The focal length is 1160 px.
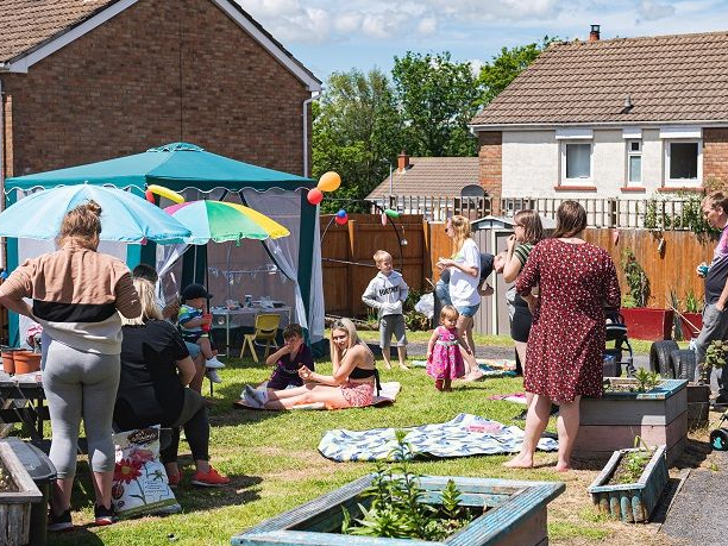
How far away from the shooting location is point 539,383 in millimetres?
8517

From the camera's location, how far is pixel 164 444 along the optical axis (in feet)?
27.8

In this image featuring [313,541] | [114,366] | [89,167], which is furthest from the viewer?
[89,167]

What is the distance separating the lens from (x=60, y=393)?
719 cm

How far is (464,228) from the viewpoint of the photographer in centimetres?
1421

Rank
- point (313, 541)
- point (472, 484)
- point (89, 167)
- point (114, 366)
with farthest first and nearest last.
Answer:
point (89, 167) > point (114, 366) > point (472, 484) > point (313, 541)

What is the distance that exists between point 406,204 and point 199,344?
13.9 meters

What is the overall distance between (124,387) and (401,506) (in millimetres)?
2953

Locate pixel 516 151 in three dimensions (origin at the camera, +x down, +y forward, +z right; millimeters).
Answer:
(-3122, 29605, 3933)

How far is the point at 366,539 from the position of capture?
5086mm

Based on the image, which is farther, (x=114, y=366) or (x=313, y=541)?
(x=114, y=366)

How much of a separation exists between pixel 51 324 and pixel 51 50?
15181 millimetres

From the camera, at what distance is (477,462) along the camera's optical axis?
9.12 m

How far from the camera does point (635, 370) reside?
1113cm

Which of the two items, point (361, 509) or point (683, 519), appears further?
point (683, 519)

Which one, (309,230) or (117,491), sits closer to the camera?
(117,491)

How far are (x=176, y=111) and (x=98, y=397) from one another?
1685 cm

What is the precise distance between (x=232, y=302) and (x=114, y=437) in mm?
10032

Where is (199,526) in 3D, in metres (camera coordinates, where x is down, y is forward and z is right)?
(1.64, 7.59, -1.06)

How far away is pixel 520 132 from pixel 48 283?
23.4 metres

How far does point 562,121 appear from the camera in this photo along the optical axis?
28.6m

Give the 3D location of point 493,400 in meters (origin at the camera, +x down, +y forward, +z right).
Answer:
(1.33, 12.12, 1.35)

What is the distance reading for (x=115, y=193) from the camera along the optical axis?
471 inches
